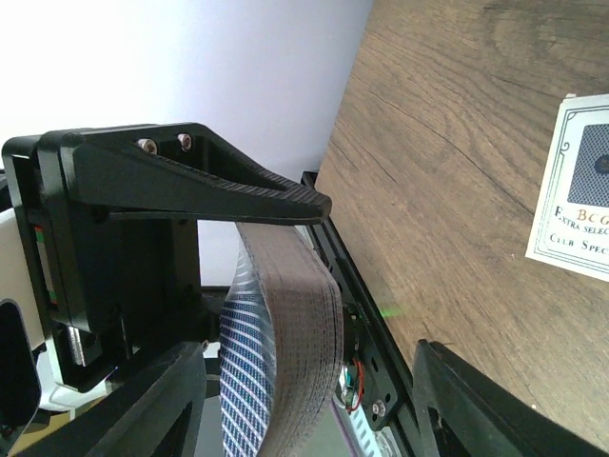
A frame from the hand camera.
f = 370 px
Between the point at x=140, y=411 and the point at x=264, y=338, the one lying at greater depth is the point at x=264, y=338.
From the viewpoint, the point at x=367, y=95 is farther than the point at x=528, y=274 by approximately 21.0 cm.
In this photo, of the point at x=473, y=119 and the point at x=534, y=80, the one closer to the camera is the point at x=534, y=80.
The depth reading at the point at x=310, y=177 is 62.7 cm.
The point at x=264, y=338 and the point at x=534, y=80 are 25.2 cm apart.
